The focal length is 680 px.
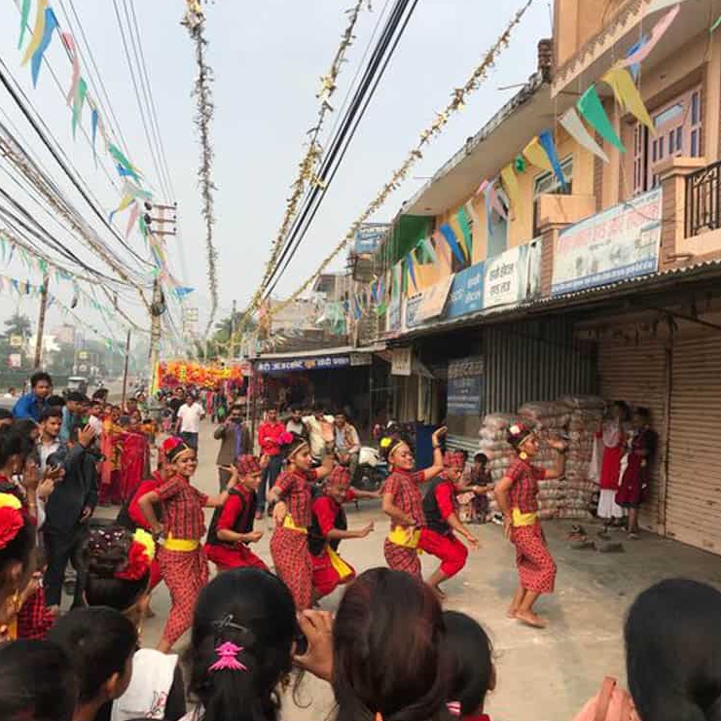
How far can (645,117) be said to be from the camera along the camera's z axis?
568 centimetres

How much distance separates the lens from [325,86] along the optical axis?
286 inches

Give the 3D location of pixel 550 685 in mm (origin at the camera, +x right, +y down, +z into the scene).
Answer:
(1256, 2151, 4525)

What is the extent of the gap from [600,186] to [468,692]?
9.41 meters

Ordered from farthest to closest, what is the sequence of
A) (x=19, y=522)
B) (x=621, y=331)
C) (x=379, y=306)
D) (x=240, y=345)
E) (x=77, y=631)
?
(x=240, y=345) → (x=379, y=306) → (x=621, y=331) → (x=19, y=522) → (x=77, y=631)

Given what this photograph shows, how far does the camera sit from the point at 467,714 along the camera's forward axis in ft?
6.47

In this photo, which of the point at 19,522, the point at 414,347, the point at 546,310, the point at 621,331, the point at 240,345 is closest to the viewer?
the point at 19,522

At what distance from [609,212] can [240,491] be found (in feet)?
18.3

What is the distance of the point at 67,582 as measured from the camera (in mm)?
6442

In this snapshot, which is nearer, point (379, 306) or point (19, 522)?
point (19, 522)

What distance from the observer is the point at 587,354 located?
10.6m

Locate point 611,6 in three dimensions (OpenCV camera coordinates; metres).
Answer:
(3.78, -5.33, 10.29)

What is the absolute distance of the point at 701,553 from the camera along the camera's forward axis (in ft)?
25.6

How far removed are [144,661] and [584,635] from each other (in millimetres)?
4139

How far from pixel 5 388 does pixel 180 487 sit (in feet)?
224

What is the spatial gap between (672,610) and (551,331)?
9262mm

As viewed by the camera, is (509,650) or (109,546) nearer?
(109,546)

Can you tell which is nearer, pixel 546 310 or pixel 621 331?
pixel 546 310

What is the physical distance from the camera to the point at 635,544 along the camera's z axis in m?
8.28

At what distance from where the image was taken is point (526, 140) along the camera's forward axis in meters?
12.0

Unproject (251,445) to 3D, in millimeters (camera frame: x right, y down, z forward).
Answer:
(-1959, 1522, 12297)

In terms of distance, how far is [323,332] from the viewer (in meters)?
28.5

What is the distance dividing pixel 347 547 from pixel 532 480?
3.47 metres
